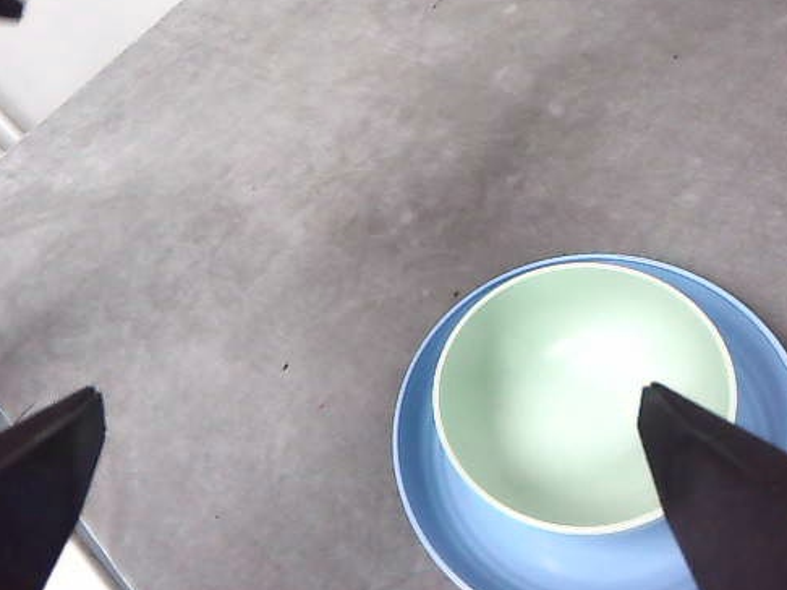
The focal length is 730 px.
- the bowl at pixel <546, 365> distance along gripper axis (inches): 9.9
- jaw tips to the plate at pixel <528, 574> forward along the gripper's pointing direction (inches): 6.3
- gripper-frame in-plane gripper move to the plate (inches; positive means left and down): (-2.9, 8.0)
